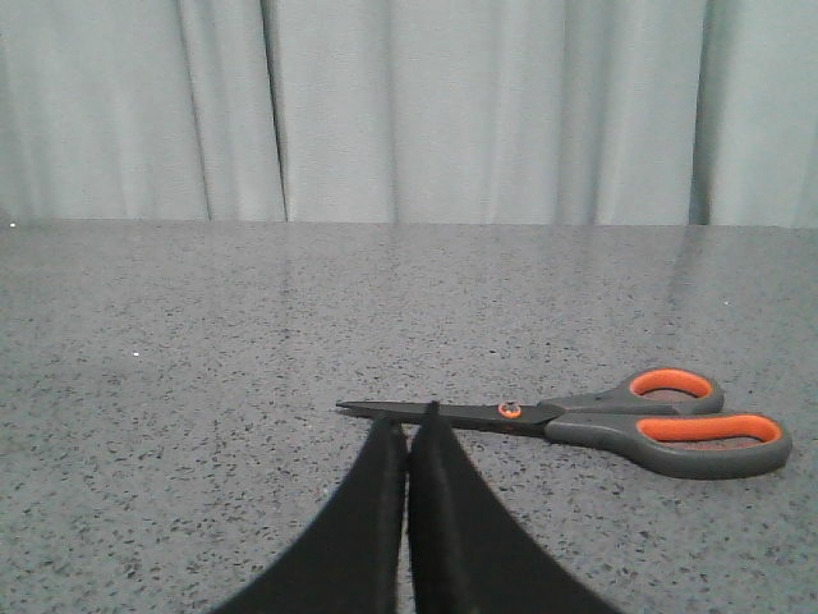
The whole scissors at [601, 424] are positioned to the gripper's right.
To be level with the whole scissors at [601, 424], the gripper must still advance 142 mm.
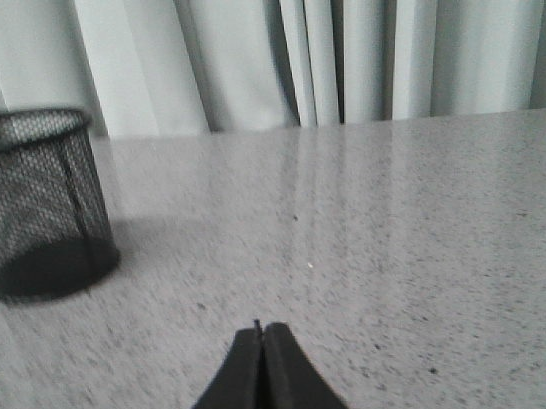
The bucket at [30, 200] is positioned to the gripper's left.
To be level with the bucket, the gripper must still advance 162 mm.
